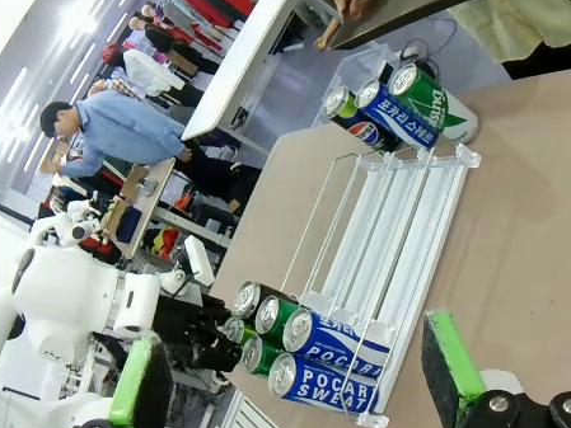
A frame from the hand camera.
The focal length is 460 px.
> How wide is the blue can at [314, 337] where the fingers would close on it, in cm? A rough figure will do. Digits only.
5
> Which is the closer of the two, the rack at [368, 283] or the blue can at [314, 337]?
blue can
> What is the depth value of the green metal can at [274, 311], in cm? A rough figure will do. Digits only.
57
